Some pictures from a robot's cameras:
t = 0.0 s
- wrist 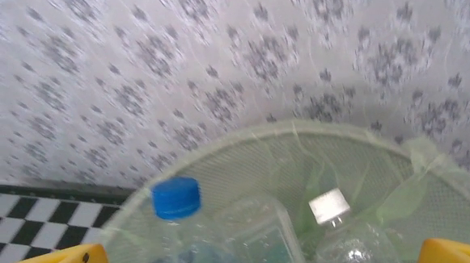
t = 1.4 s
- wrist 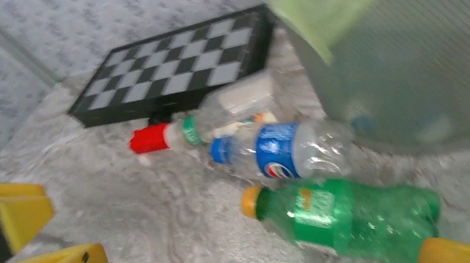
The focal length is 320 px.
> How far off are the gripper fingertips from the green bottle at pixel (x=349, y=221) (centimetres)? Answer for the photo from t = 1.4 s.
14.7 cm
